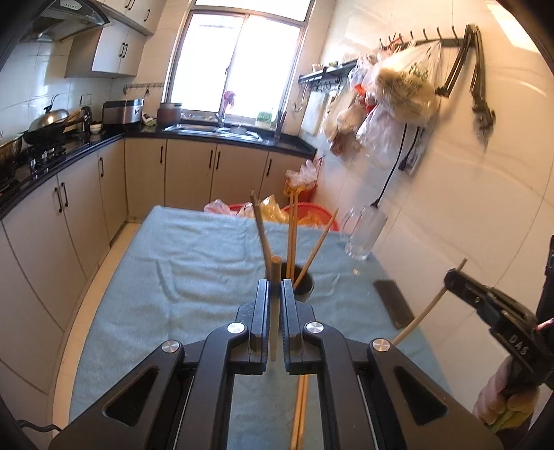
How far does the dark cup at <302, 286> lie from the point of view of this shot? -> about 35.2 centimeters
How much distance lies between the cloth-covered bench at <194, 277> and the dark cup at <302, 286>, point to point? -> about 21.8 centimeters
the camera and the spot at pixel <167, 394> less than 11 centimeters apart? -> yes
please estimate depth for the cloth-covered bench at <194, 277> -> about 40.6 centimeters
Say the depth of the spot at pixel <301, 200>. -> about 144.8 centimeters
